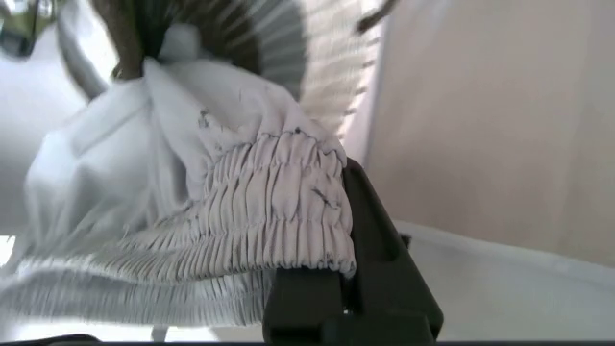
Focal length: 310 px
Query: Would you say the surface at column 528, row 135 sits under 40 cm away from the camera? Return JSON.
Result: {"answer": false}
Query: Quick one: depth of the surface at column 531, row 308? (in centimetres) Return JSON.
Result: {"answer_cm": 69.8}
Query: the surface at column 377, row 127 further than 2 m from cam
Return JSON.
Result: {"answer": false}
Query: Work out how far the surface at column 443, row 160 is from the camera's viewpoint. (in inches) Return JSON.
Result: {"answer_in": 35.0}
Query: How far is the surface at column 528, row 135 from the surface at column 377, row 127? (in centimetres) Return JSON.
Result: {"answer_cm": 44.6}
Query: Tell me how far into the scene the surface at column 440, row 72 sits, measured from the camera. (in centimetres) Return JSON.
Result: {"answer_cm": 93.6}
